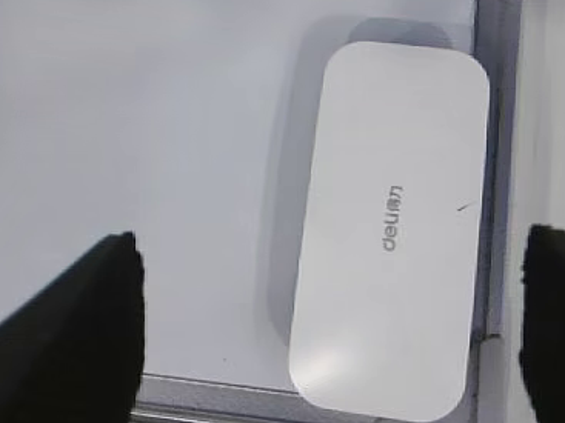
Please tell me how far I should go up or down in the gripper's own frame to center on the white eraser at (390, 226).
68 millimeters down
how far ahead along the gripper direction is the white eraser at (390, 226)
122 millimeters
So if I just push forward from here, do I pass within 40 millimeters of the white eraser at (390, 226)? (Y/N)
N
